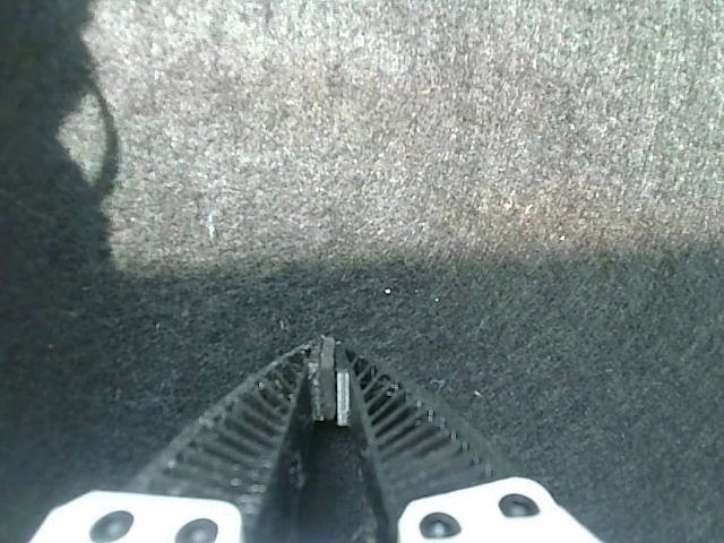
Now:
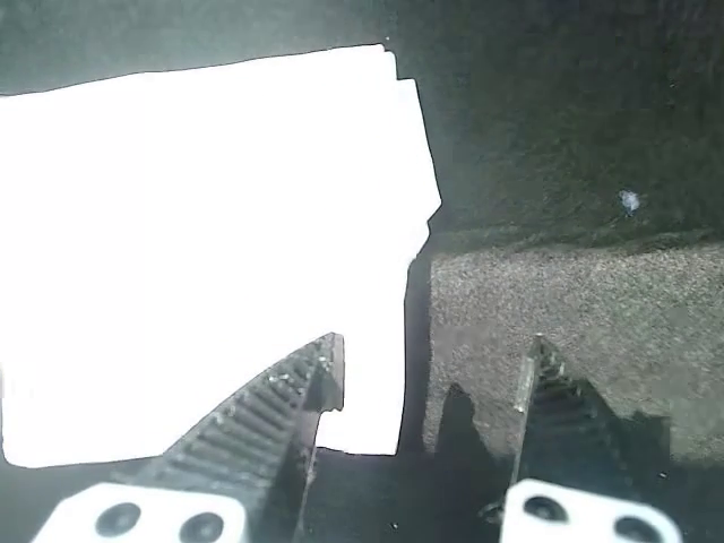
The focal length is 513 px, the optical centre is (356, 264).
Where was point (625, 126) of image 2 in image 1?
out of view
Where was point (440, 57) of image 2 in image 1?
out of view
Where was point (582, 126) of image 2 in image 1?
out of view
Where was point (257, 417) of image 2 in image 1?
on the gripper
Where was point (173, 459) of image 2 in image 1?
on the gripper
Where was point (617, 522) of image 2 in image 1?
on the gripper
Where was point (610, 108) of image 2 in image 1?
out of view
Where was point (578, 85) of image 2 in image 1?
out of view
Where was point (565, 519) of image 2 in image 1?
on the gripper
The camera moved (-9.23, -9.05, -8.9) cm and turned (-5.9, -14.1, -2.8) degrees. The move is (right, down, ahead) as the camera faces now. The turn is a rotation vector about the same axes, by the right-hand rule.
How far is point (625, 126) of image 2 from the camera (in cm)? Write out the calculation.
In image 1: out of view, so can't triangulate
Estimated depth: about 18.7 cm
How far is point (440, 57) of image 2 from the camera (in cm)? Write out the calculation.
In image 1: out of view, so can't triangulate
Estimated depth: about 19.2 cm
